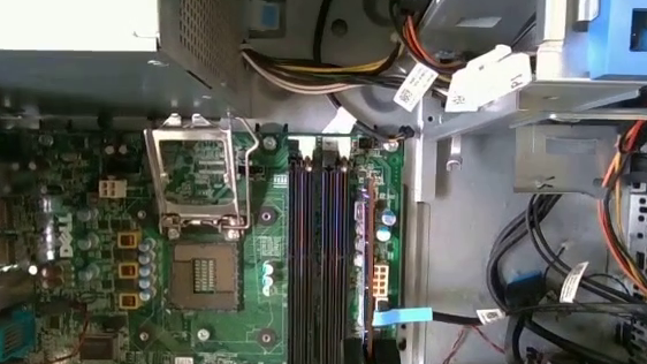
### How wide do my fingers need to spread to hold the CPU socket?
Looks like 3.9 cm.

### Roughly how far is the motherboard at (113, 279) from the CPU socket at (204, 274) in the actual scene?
Estimated: 5.6 cm.

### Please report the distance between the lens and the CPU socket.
Approximately 27.5 cm.

